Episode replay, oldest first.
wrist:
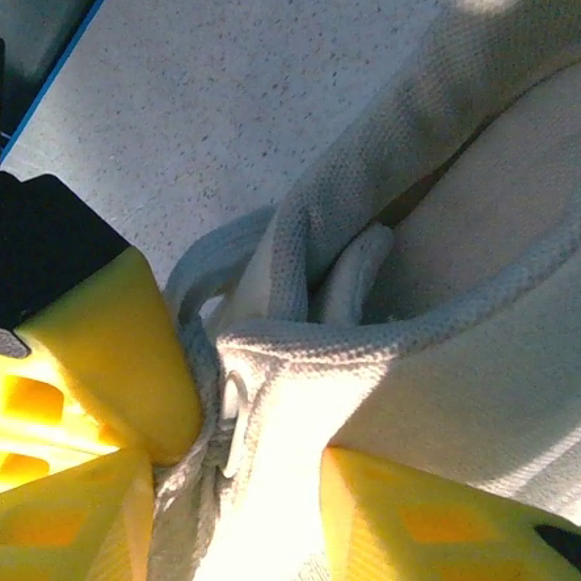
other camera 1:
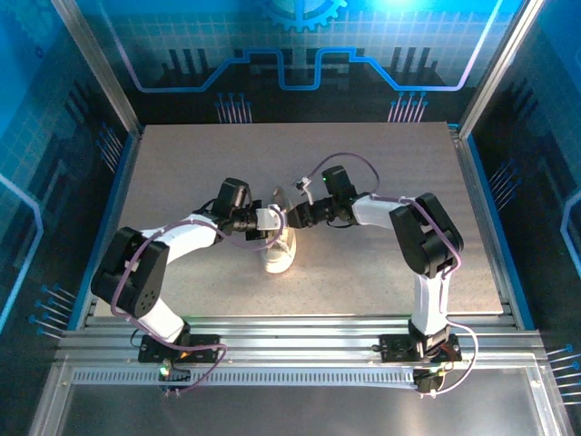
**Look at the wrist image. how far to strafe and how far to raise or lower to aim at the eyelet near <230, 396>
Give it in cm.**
Left by 0.1 cm, up by 1.0 cm

